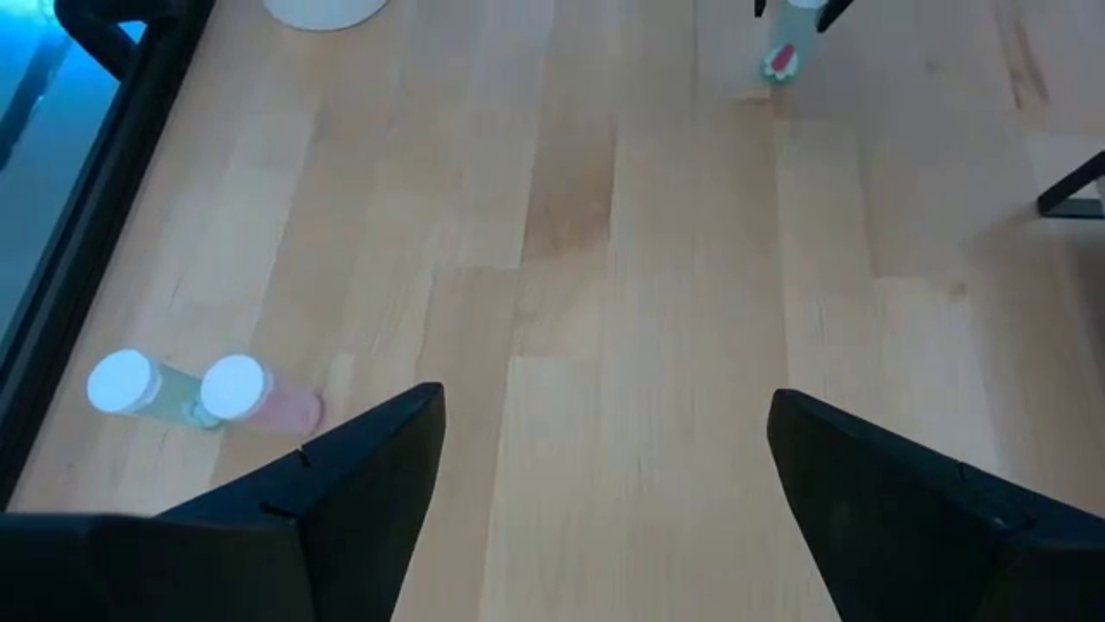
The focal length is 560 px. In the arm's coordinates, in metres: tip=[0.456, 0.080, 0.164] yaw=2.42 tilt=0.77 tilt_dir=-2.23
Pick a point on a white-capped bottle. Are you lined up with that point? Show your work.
White-capped bottle: pixel (135, 387)
Where the gripper would land if it went straight down: (600, 503)
Offset right in the image ≈ -0.192 m
Offset up in the image ≈ 0.040 m
Image right, in the arm's axes = (cos(yaw), sin(yaw)) = (cos(2.42), sin(2.42)) = (-0.751, 0.661)
Image up, in the arm's axes = (-sin(yaw), cos(yaw)) = (-0.661, -0.751)
Move = offset right · image right + offset up · image up = -0.192 · (-0.751, 0.661) + 0.040 · (-0.661, -0.751) = (0.118, -0.157) m
New position = tip + move = (0.456, 0.080) + (0.118, -0.157) = (0.574, -0.077) m
Length of the move = √(0.118² + (-0.157)²) = 0.196 m
Lined up (within 0.02 m)? 0.196 ≥ 0.02, so no
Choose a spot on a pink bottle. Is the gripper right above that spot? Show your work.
Pink bottle: pixel (247, 396)
Where the gripper would land if it went straight down: (600, 503)
Offset right in the image ≈ -0.144 m
Offset up in the image ≈ 0.036 m
Image right, in the arm's axes = (cos(yaw), sin(yaw)) = (cos(2.42), sin(2.42)) = (-0.751, 0.661)
Image up, in the arm's axes = (-sin(yaw), cos(yaw)) = (-0.661, -0.751)
Move = offset right · image right + offset up · image up = -0.144 · (-0.751, 0.661) + 0.036 · (-0.661, -0.751) = (0.084, -0.122) m
New position = tip + move = (0.456, 0.080) + (0.084, -0.122) = (0.540, -0.042) m
Length of the move = √(0.084² + (-0.122)²) = 0.148 m
Lined up (within 0.02 m)? 0.148 ≥ 0.02, so no
